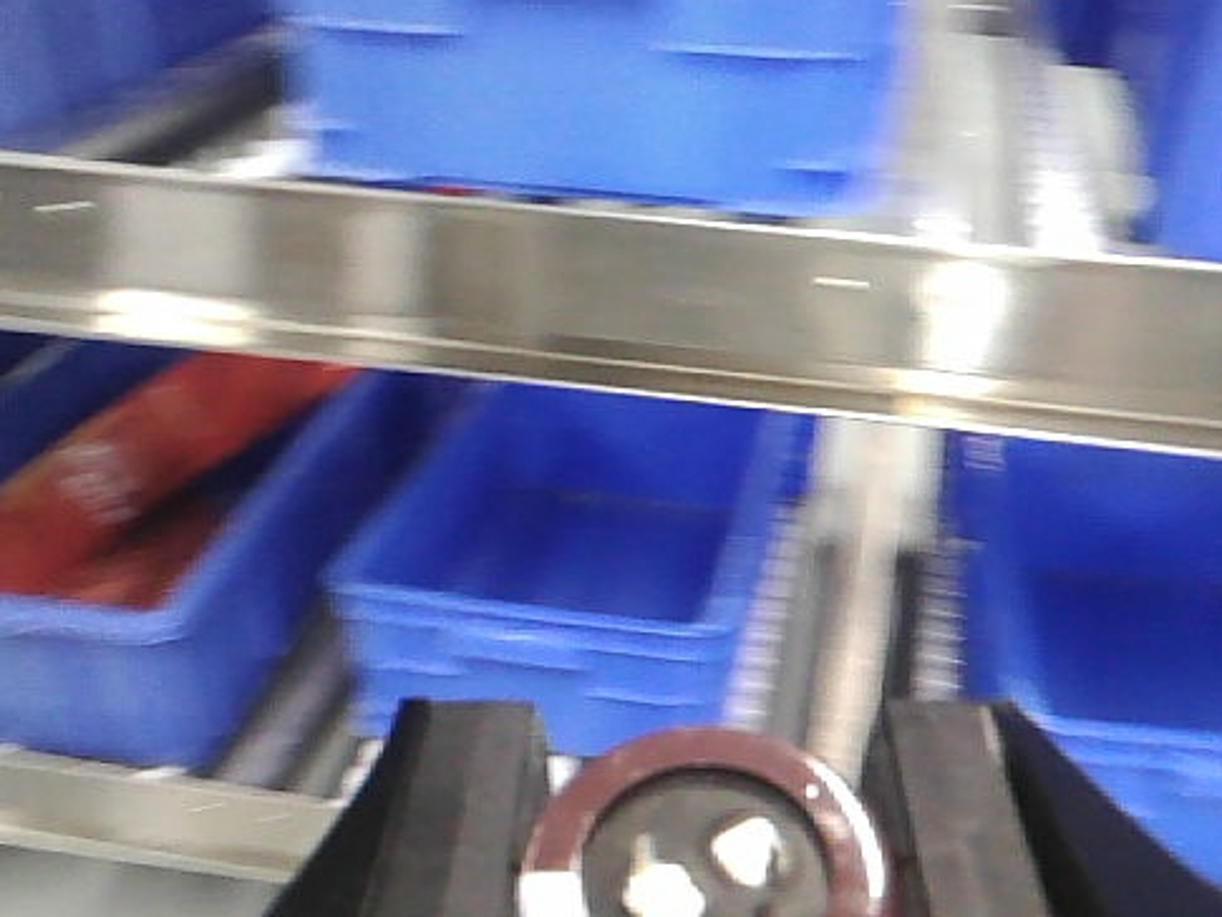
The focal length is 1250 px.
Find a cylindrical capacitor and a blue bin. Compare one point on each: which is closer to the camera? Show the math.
Cylindrical capacitor: at (699, 895), depth ≈ 10.2 cm
Blue bin: at (563, 552), depth ≈ 135.4 cm
Comparison: 10.2 < 135.4
Answer: cylindrical capacitor
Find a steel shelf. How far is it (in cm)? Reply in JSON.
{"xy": [653, 290], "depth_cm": 64.7}
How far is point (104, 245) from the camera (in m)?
0.659
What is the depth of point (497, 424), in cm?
135.9
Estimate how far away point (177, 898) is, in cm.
127.9
